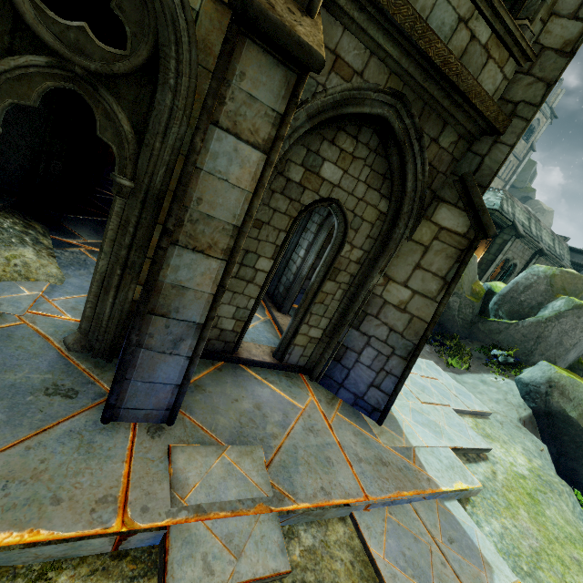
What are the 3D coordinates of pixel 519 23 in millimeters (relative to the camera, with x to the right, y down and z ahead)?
(2877, -3383, 3676)

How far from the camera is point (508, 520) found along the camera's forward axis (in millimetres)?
4785

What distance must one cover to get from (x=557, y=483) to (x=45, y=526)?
9477mm

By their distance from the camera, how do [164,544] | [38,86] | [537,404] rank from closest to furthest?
[164,544] → [38,86] → [537,404]

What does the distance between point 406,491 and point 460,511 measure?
1094 millimetres

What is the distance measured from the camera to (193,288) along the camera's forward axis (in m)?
2.87

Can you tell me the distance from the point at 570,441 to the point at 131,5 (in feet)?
42.7

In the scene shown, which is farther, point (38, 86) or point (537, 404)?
point (537, 404)

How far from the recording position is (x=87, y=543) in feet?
7.17

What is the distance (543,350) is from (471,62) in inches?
434

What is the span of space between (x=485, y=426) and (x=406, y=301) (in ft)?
18.1

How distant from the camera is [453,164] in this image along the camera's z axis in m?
4.21

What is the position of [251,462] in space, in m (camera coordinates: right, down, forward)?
(-0.45, 1.94, 3.31)

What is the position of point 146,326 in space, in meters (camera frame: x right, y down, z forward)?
(-1.40, 0.34, 2.82)

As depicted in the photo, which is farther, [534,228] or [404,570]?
[534,228]

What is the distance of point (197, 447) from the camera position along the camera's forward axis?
3148 millimetres

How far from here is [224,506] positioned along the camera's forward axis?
279 cm

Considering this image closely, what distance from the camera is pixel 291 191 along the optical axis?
12.8 feet

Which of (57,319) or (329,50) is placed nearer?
(329,50)

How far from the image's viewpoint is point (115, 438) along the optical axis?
289 cm

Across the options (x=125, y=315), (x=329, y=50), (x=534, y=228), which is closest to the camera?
(x=329, y=50)

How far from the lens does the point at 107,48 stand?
2.59 metres

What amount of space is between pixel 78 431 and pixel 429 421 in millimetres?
6080
